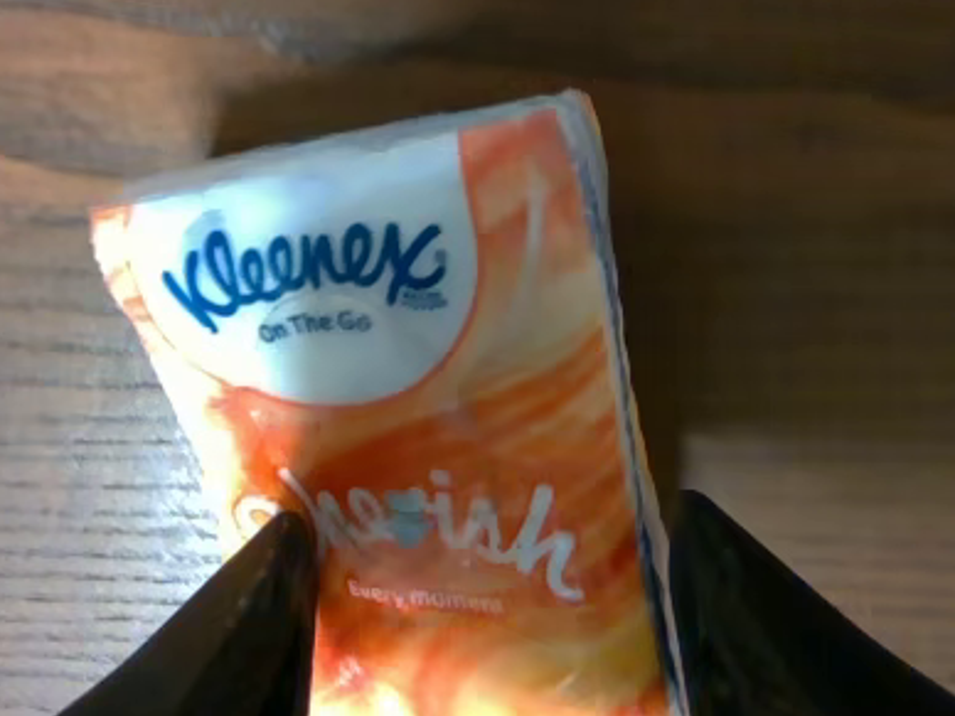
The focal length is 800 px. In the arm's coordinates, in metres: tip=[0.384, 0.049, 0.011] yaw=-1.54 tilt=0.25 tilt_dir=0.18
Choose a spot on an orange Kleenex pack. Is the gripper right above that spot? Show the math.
Orange Kleenex pack: at (360, 274)
Going straight down, the gripper lands at: (468, 572)
Gap right in the image ≈ -0.011 m
Gap up in the image ≈ 0.037 m
Image right, in the arm's axes = (cos(yaw), sin(yaw)) = (cos(-1.54), sin(-1.54)) = (0.031, -1.000)
Image up, in the arm's axes = (-sin(yaw), cos(yaw)) = (1.000, 0.031)
Move = gap right · image right + gap up · image up = -0.011 · (0.031, -1.000) + 0.037 · (1.000, 0.031) = (0.037, 0.012) m
Goal = tip + move = (0.384, 0.049) + (0.037, 0.012) = (0.421, 0.061) m
Length of the move = √(0.037² + 0.012²) = 0.039 m
Lined up (within 0.02 m)? 0.039 ≥ 0.02, so no
